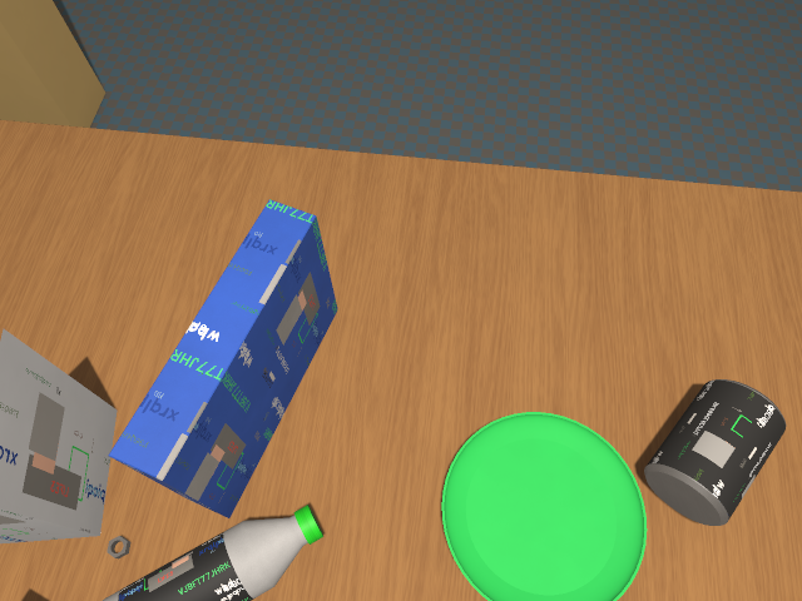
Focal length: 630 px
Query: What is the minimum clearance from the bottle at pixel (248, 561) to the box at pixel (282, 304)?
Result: 0.016m
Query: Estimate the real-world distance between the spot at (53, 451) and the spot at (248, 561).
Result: 0.177m
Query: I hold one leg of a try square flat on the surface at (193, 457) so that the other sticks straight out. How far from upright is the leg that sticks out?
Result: 90 deg
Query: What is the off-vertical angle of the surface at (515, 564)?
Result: 90 deg
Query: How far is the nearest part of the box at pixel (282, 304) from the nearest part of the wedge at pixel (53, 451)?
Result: 0.077m
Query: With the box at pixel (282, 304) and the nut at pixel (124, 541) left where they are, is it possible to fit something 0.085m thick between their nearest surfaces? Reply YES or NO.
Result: NO
